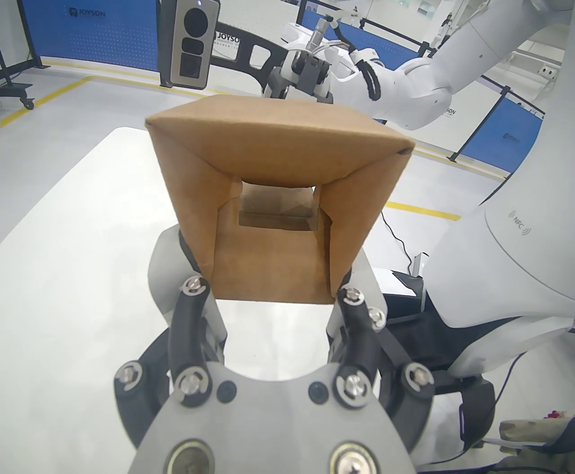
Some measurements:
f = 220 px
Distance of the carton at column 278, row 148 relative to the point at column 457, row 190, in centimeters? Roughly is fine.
approx 343cm
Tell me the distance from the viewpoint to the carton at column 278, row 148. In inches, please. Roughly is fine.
It's roughly 3in from the lens.
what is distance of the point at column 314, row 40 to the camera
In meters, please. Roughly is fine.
Its depth is about 0.20m.
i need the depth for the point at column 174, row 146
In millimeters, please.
Roughly 69mm from the viewpoint.
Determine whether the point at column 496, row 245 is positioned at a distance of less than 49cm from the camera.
yes
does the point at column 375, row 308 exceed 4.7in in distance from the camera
no
